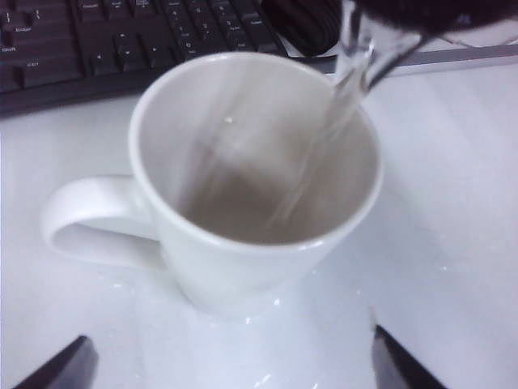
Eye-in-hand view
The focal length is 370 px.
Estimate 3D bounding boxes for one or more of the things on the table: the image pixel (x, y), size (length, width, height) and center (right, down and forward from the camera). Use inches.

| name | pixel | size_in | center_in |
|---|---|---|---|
| white mug | [215, 132] | [4.5, 3.2, 4.8] | [-1.0, 0.5, 6.8] |

